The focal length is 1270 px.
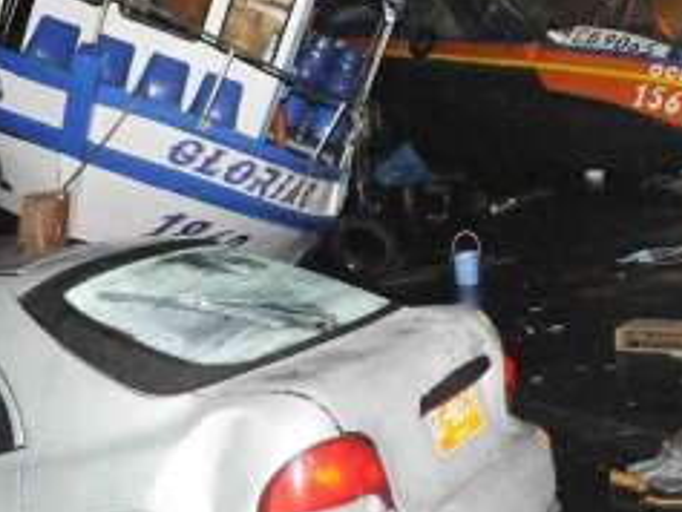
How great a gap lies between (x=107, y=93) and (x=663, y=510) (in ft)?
23.3

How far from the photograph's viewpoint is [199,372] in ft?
12.1

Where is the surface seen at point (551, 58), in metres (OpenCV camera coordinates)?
(3.04, -2.84, 18.52)

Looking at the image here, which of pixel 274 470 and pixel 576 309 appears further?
pixel 576 309

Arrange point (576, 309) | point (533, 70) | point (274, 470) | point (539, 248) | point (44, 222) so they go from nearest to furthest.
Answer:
point (274, 470) < point (44, 222) < point (576, 309) < point (539, 248) < point (533, 70)

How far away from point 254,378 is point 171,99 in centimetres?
877

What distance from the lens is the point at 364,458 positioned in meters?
3.48

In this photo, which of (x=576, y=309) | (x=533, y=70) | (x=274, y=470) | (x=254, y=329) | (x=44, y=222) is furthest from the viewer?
(x=533, y=70)

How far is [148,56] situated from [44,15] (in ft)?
3.58

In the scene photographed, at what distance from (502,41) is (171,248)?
597 inches

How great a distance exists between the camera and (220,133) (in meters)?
11.9

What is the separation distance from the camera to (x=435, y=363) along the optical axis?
13.1ft

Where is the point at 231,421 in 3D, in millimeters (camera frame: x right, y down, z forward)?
(-298, 451, 3435)

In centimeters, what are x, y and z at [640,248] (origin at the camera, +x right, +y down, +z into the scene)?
(338, -8, 1431)

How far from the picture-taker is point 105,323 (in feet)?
12.8

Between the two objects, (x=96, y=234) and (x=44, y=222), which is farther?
(x=96, y=234)

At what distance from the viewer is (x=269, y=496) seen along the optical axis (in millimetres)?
3387

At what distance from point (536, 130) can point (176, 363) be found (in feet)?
52.2

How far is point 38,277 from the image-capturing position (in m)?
4.07

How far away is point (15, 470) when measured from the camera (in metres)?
3.62

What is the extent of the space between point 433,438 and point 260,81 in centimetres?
871

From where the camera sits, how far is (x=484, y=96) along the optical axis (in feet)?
63.2
